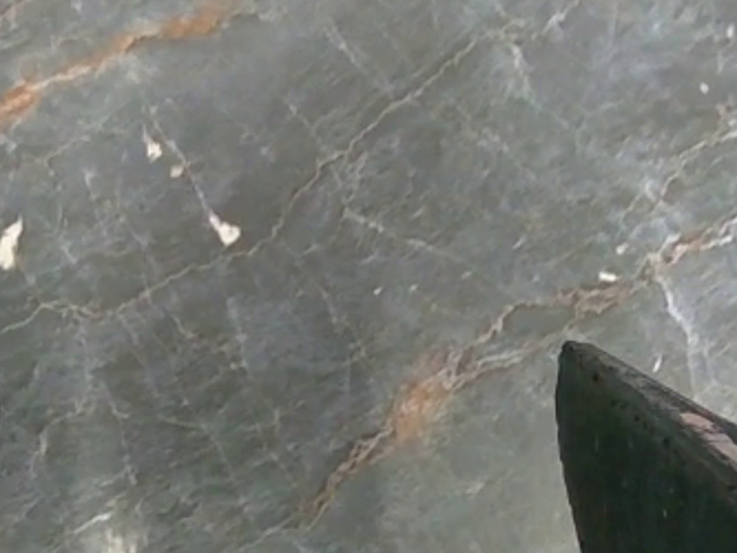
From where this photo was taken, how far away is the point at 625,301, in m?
That's 0.219m.
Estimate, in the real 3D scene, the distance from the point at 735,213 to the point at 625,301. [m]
It comes to 0.034m.
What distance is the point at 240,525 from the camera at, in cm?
That's 20.1cm.
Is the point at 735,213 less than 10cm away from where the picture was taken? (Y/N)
N
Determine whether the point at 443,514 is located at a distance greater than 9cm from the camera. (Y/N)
Y
